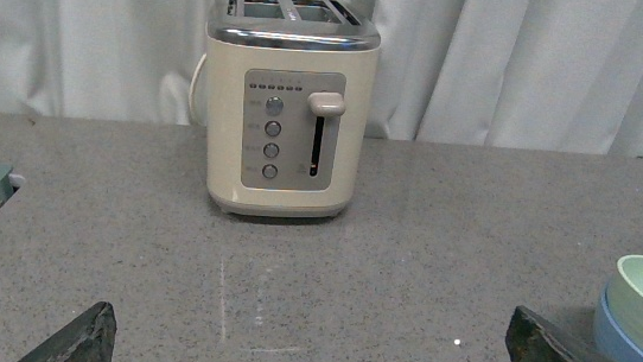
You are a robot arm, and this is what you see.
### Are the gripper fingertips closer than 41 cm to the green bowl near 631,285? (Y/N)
Y

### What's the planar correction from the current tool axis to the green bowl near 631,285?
23.3 cm to the right / 11.8 cm down

